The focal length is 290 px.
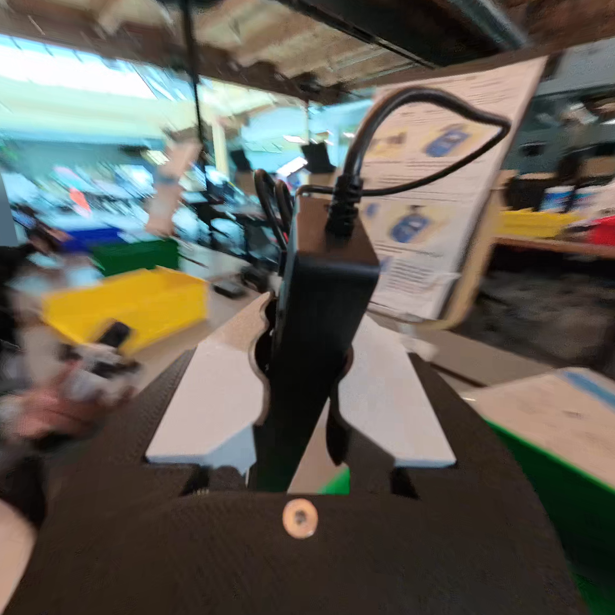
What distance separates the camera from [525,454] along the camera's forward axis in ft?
0.98

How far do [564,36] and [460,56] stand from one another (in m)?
2.24

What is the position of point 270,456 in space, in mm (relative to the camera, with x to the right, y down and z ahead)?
(-15, 61, 117)

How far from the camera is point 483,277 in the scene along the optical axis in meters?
3.29

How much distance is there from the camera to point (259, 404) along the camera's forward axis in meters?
0.07

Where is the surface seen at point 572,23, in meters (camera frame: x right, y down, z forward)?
(4.141, -4.411, 4.780)

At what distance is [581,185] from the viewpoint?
170.2cm

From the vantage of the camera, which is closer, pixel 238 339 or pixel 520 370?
pixel 238 339

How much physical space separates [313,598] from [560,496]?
1.223 ft

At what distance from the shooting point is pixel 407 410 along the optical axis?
0.07 meters

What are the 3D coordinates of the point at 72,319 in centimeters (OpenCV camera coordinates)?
(-54.9, 3.0, 67.1)

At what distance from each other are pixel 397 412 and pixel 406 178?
0.54 metres

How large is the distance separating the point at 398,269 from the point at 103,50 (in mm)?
6918

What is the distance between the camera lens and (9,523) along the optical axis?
1.062ft

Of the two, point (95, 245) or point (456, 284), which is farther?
point (95, 245)

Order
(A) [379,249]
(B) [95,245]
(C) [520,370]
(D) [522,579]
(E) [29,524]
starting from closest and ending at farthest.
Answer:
(D) [522,579]
(E) [29,524]
(A) [379,249]
(C) [520,370]
(B) [95,245]

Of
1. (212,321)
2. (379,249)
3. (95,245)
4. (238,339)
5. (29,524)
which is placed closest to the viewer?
(238,339)

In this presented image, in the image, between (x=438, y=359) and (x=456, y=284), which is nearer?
(x=456, y=284)

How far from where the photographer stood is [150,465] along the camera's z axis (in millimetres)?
60

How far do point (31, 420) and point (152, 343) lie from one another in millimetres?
307

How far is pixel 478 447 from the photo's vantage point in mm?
65

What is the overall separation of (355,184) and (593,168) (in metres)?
5.74

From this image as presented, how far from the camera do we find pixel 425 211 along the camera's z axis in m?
0.49
